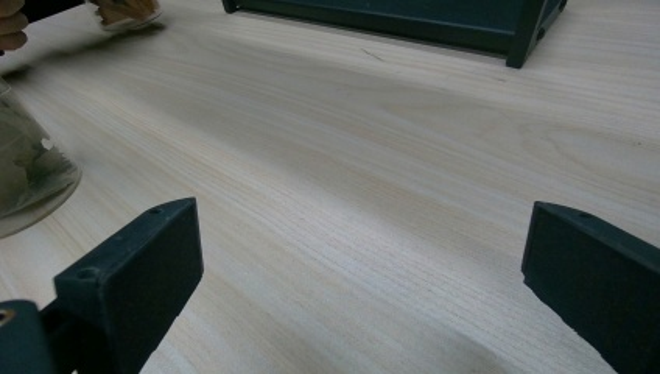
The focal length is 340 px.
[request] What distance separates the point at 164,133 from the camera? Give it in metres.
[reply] 0.218 m
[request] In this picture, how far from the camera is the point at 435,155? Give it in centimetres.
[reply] 17.3 cm
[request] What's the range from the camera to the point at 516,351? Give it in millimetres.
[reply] 108 mm
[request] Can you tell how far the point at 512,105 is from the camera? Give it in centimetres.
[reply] 19.2 cm
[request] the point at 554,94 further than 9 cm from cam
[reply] Yes
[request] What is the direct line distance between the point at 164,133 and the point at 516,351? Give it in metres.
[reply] 0.218 m
